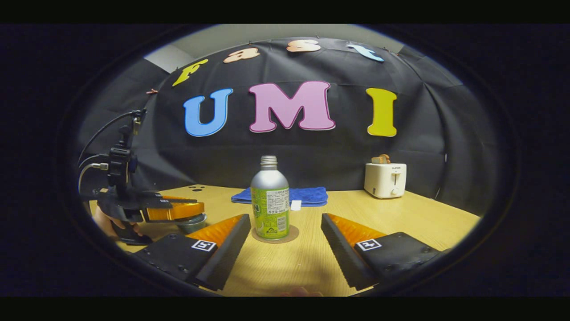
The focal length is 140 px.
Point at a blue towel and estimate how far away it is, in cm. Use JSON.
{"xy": [313, 196], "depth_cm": 48.6}
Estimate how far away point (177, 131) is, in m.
0.578
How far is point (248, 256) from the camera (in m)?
0.184
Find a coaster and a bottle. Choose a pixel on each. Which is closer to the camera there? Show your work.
Coaster: at (294, 231), depth ≈ 28.3 cm
Bottle: at (270, 184), depth ≈ 23.1 cm
Compare the depths: 23.1 < 28.3
Closer: bottle
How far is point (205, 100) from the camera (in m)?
0.564
